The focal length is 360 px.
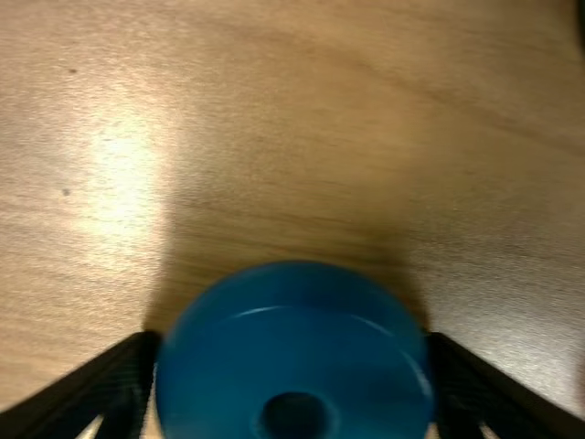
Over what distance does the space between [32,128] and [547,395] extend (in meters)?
0.154

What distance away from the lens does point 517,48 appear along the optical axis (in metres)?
0.072

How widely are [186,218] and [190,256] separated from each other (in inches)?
0.40

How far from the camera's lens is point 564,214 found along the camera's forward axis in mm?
85

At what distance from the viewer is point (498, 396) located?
60mm

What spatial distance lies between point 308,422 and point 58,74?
95 millimetres

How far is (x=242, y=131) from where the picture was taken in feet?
0.256

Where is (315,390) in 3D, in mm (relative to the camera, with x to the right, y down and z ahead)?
(6, 36, 76)

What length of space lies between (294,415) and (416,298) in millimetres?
42

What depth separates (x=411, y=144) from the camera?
0.079 m

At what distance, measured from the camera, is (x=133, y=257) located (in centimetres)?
8.8

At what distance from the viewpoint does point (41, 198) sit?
0.083 metres

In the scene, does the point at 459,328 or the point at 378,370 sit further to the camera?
the point at 459,328

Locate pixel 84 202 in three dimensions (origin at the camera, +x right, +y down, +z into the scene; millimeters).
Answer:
(-48, -4, 83)

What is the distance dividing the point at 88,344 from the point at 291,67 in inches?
3.54

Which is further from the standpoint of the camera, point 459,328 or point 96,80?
point 459,328

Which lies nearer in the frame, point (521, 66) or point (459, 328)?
point (521, 66)

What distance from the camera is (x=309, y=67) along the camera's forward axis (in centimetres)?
7.4

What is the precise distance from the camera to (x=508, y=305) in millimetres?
93

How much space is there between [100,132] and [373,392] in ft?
0.272

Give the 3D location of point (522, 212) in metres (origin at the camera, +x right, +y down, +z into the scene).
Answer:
(0.057, -0.002, 0.084)
